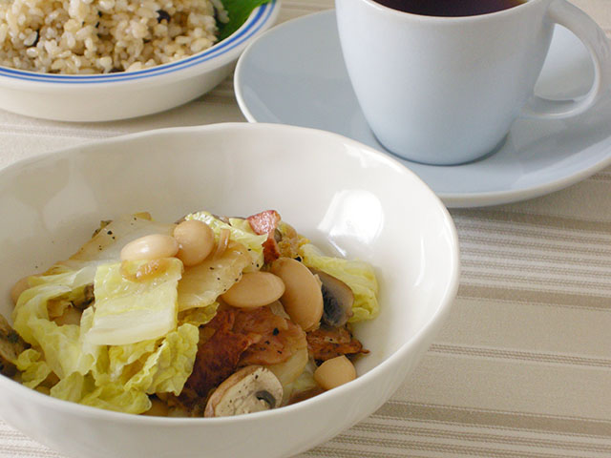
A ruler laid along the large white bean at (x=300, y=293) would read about 0.026 m.
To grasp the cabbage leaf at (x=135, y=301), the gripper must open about 0.029 m.
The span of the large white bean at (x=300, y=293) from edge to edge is 0.014 m.
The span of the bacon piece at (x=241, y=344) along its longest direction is 0.039 m.
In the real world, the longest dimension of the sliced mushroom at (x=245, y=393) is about 0.024 m.
